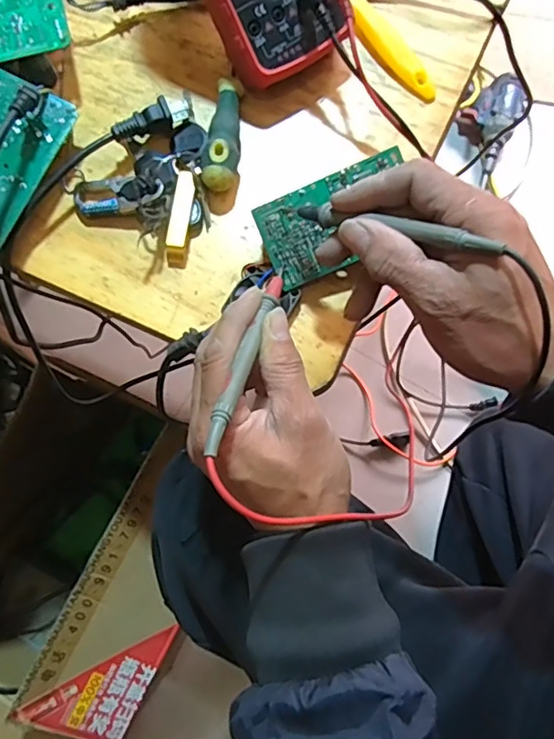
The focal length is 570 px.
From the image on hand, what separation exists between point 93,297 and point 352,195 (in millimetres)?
187

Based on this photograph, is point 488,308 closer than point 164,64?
Yes

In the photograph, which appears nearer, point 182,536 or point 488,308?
point 488,308

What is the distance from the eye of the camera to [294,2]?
14.73 inches

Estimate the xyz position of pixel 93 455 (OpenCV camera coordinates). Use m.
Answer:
(-0.244, 0.114, 0.762)

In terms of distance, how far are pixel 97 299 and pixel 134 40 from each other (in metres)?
0.202

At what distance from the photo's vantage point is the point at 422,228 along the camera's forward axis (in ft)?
0.938

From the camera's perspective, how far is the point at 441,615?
0.407m

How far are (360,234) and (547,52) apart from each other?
99.5 cm

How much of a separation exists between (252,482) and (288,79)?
0.292 metres

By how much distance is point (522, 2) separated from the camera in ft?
3.363

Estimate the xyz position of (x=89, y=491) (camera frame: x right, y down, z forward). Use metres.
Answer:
(-0.250, 0.163, 0.764)

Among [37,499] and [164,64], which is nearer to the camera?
[164,64]

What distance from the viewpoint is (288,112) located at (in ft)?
1.358

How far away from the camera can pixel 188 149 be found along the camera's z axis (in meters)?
0.401

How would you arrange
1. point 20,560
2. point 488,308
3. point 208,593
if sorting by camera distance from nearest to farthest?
point 488,308 < point 208,593 < point 20,560

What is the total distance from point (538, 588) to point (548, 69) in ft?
3.174

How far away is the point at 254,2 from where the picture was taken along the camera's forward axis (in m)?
0.368

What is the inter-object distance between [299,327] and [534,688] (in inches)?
11.81

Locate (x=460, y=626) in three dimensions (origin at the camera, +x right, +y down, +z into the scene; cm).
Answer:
(13.1, 18.4, 41.1)

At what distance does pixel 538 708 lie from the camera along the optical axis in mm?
389

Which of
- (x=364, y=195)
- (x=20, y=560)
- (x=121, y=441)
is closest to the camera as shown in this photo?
(x=364, y=195)

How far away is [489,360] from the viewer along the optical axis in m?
0.281
